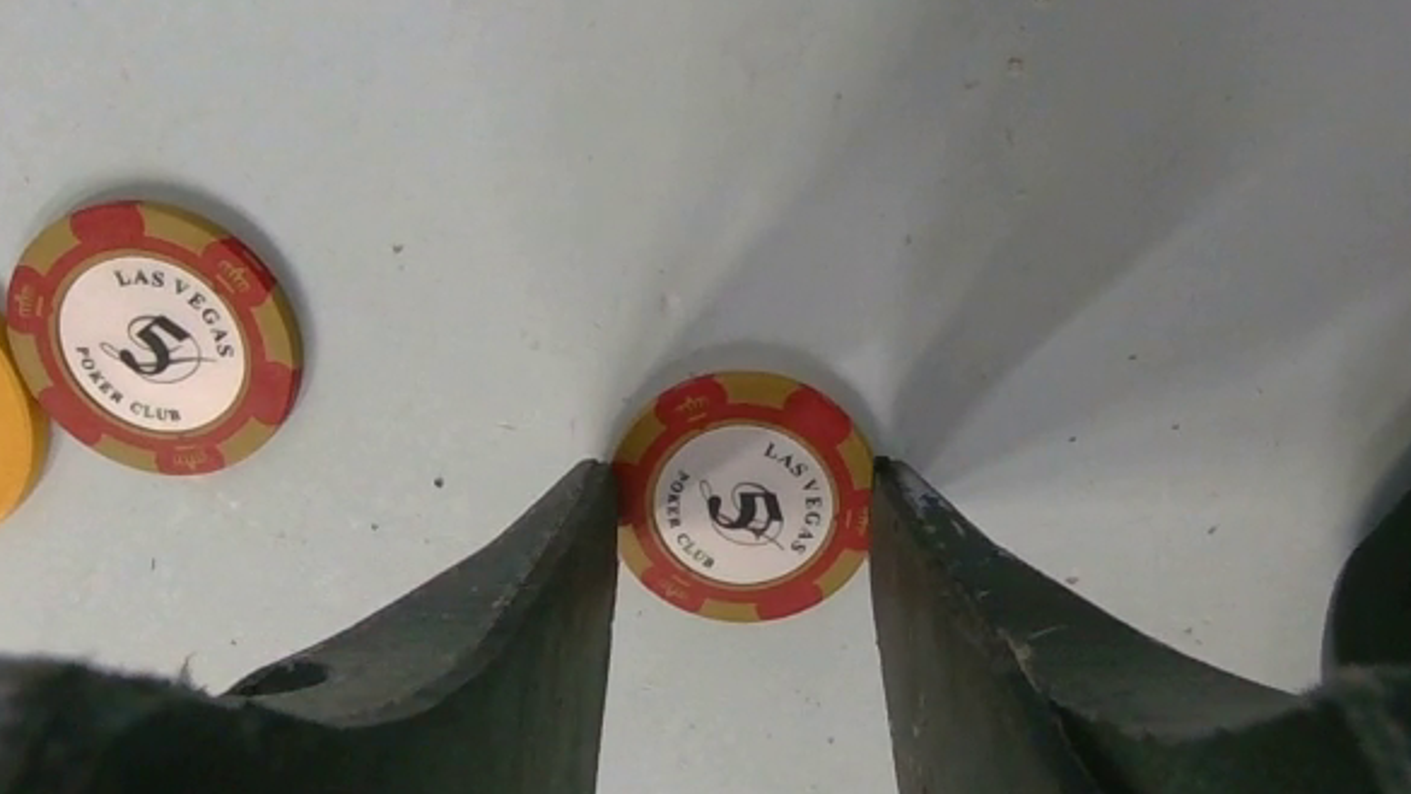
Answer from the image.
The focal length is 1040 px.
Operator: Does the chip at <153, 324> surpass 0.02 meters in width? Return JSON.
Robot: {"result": true}
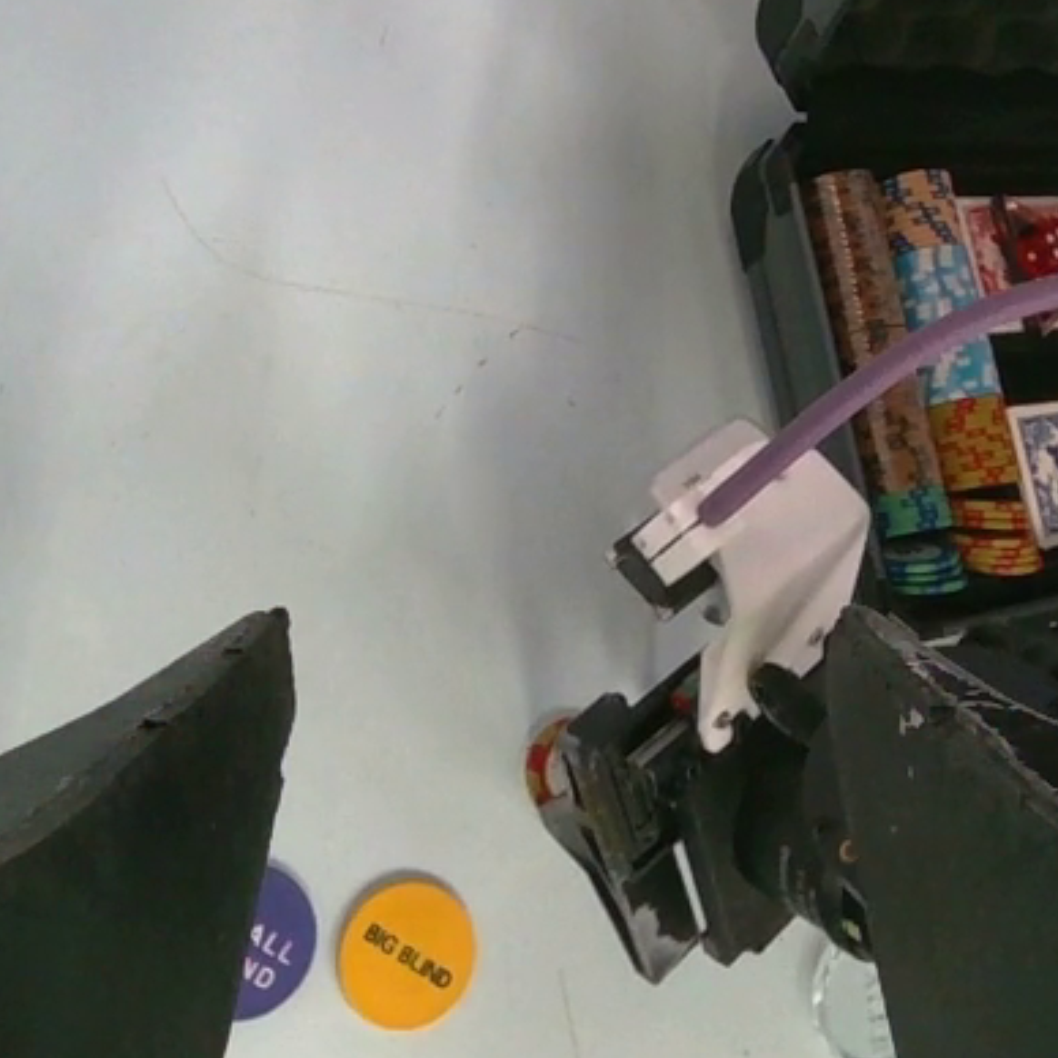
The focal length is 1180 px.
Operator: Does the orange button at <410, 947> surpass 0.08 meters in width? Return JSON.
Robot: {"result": false}
